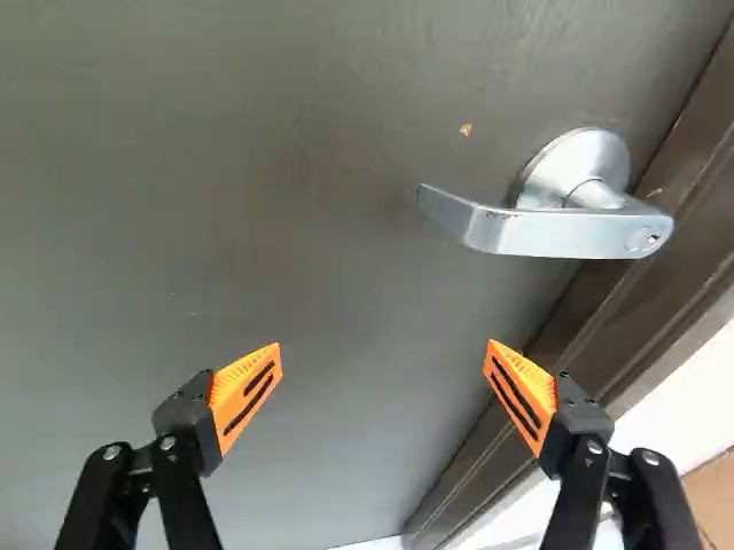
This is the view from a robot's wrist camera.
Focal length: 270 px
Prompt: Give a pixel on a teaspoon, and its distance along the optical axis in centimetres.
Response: Teaspoon not found.

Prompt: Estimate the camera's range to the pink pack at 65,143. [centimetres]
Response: Not found.

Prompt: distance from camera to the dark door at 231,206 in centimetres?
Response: ~17.0cm.

